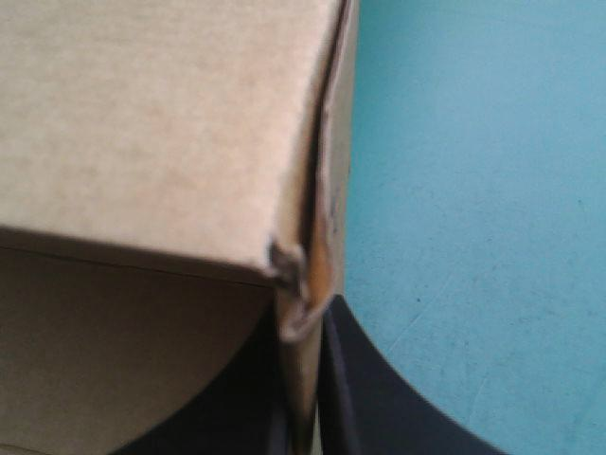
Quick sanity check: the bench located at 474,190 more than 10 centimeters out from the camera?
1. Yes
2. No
1
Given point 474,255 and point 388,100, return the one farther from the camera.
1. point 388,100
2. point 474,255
1
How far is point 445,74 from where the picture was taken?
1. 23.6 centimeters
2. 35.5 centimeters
2
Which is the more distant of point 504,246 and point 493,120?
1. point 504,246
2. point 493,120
2
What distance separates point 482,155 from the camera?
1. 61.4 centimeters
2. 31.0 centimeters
2
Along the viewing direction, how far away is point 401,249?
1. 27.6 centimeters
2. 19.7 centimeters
1
